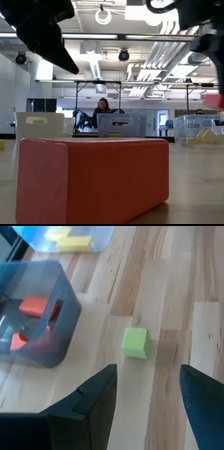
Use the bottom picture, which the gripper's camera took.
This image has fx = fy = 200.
<question>In which direction and by how much should the end effector translate sideways to align with the green cube at (x=135, y=342) in mm?</question>
<answer>Left by 8 millimeters</answer>
